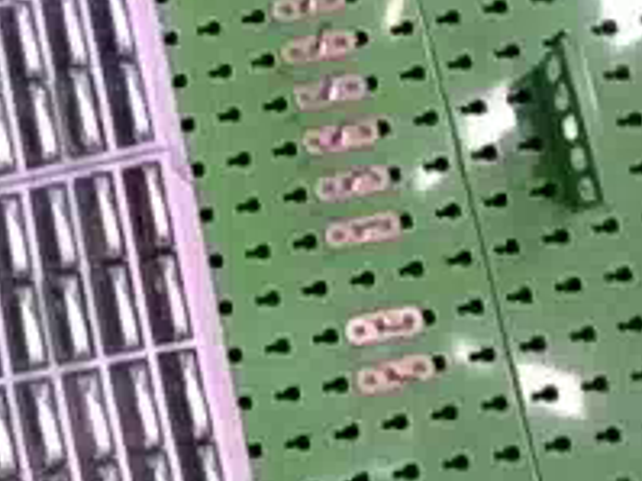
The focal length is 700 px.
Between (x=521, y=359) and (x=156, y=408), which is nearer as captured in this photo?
(x=156, y=408)

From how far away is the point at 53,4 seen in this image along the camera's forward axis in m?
0.594

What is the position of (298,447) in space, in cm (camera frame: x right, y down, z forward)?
(-2.6, 21.6, 73.8)

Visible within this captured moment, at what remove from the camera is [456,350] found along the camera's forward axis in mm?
732

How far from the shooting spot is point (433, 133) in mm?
747

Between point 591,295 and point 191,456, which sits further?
point 591,295

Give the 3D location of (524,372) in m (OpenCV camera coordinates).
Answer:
(0.198, 0.131, 0.733)

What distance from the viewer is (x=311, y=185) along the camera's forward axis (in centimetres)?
73.8

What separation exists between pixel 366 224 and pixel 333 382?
0.548 feet

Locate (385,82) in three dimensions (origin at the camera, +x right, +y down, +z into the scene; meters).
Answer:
(0.065, -0.167, 0.750)

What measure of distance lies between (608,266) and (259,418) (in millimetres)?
381

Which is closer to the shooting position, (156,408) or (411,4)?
(156,408)

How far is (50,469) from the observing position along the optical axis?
1.819 ft

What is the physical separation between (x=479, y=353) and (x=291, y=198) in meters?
0.247

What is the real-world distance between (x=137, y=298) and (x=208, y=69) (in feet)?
0.966

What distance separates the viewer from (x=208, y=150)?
737mm

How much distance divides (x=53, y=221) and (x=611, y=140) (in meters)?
0.556

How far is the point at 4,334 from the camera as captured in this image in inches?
21.98

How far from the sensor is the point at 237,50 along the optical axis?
74.7 cm

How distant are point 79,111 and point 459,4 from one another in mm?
418

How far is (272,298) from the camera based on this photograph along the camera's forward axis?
2.463ft
